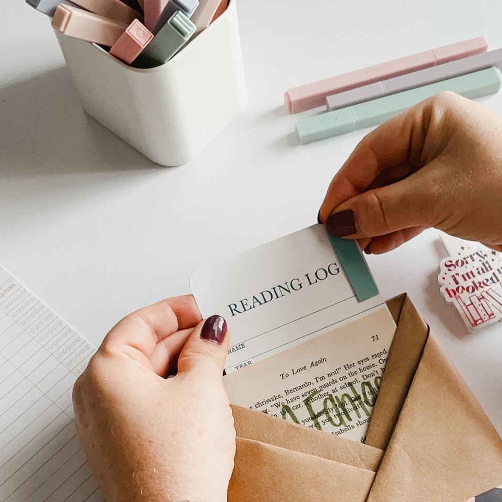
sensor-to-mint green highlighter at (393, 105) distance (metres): 0.497
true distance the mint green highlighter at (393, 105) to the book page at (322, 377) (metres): 0.181
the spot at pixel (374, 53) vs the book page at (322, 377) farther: spot at pixel (374, 53)
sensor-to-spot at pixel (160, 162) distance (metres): 0.489
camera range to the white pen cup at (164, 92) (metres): 0.431
